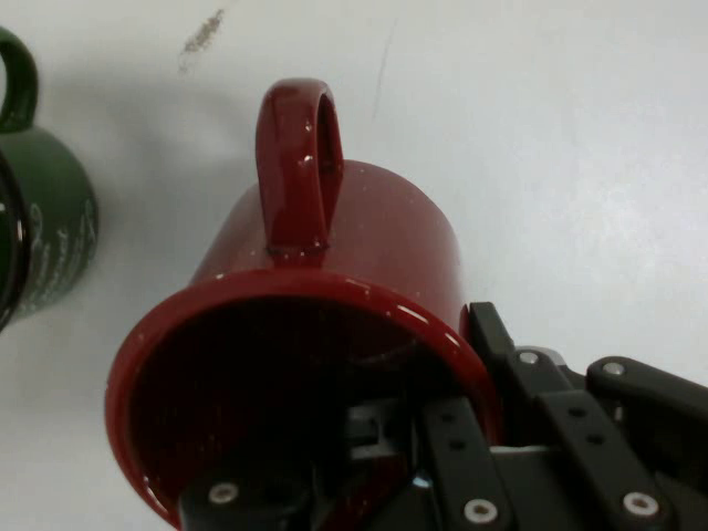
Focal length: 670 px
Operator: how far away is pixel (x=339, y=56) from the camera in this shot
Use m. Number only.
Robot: 0.265
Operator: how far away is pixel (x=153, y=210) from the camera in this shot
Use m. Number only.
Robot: 0.269
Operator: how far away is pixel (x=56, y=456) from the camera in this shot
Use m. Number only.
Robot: 0.282
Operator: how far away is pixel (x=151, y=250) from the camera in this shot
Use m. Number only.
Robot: 0.271
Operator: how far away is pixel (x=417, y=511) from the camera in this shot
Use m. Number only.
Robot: 0.104
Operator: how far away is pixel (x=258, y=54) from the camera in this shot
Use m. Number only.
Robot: 0.263
